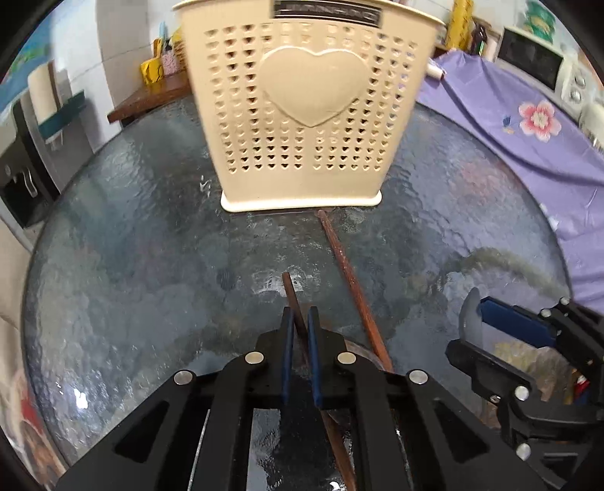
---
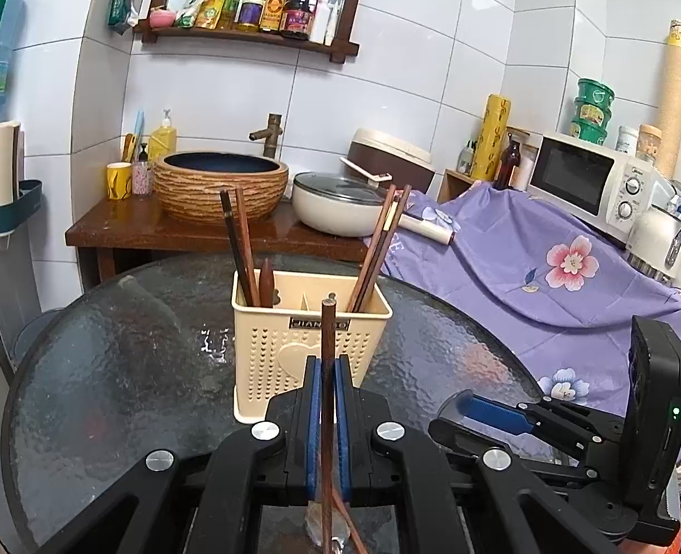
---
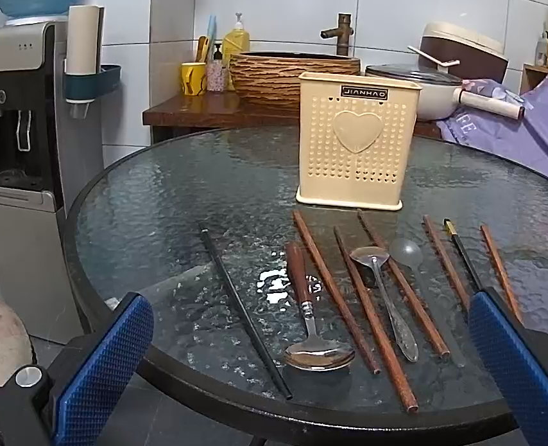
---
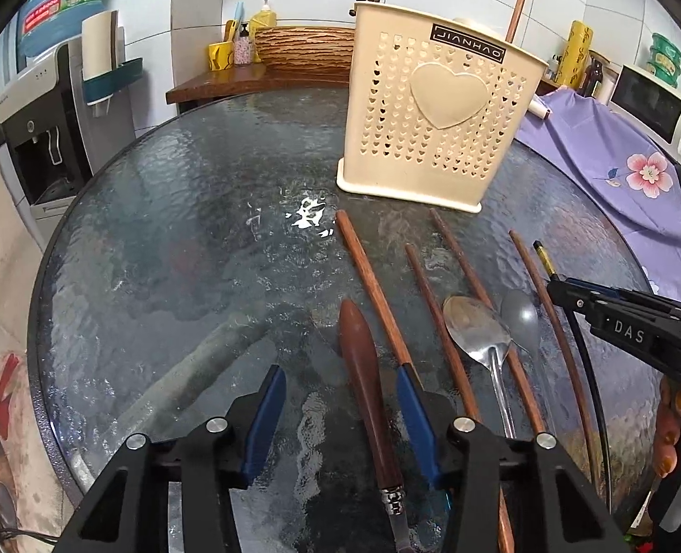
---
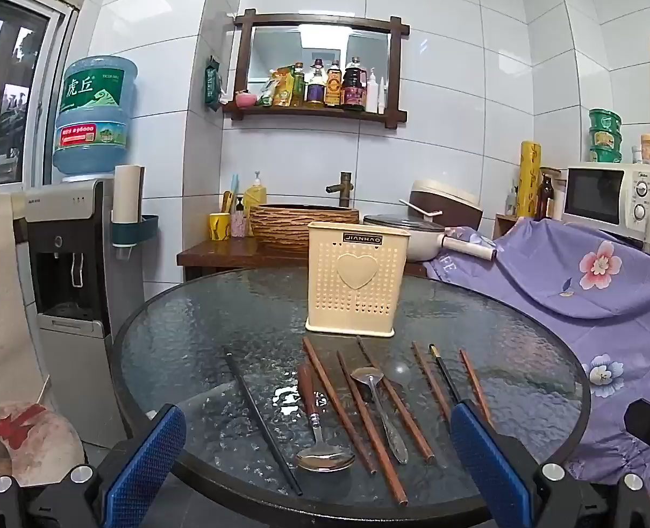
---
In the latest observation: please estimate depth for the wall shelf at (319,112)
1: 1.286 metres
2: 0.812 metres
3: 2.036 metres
1
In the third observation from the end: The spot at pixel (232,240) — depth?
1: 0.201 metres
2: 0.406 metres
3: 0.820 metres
2
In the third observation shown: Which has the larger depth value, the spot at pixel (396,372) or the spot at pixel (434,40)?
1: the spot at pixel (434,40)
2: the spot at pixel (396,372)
1
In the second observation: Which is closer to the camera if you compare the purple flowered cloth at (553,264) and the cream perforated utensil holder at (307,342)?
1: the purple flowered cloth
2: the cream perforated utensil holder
2
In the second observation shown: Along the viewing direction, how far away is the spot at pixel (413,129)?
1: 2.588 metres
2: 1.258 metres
2
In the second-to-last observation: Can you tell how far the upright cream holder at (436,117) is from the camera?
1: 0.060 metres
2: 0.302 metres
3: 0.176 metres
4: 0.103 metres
3
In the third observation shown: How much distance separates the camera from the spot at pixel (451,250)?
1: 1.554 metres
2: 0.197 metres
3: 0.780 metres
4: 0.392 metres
4
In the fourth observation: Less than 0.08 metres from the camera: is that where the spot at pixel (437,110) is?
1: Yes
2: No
2
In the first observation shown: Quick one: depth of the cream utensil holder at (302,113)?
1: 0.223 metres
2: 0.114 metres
2
